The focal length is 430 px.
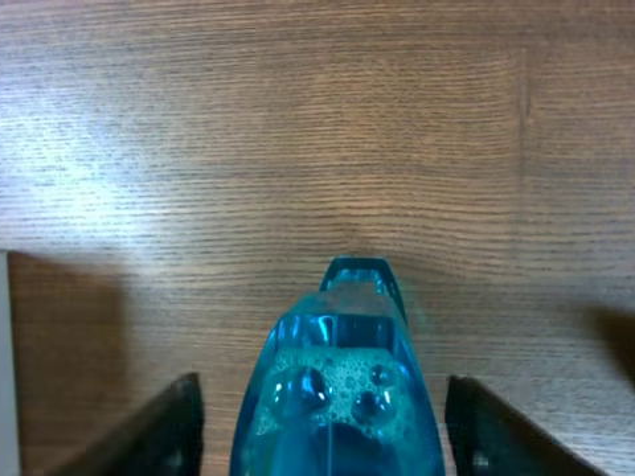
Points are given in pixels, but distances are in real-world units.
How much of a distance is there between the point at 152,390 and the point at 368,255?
0.126 metres

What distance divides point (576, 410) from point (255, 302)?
156 millimetres

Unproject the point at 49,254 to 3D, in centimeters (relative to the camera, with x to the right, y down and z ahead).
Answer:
(-13.4, 0.8, 21.9)

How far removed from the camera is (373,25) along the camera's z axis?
0.192 meters

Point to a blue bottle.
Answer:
[334,389]

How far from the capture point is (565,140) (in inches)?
7.23

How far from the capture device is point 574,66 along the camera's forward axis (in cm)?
18.1

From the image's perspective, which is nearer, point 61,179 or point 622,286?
point 622,286

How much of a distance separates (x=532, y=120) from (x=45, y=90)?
0.759 feet

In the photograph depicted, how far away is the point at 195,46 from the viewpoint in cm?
20.3

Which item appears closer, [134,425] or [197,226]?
[134,425]

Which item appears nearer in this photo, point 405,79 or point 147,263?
point 405,79

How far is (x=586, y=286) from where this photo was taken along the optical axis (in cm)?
18.6

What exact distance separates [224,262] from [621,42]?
203 mm

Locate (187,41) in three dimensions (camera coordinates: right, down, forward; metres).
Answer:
(-0.061, -0.093, 0.204)

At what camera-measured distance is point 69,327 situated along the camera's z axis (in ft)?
0.720

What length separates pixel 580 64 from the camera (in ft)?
0.594

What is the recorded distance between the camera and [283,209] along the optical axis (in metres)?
0.202
